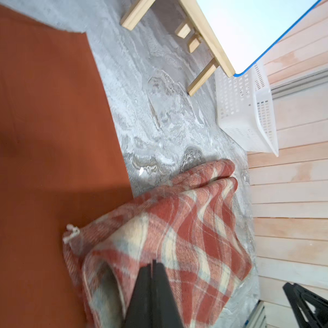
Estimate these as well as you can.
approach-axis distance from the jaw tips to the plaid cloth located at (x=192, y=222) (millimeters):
147
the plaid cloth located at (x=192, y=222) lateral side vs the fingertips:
right
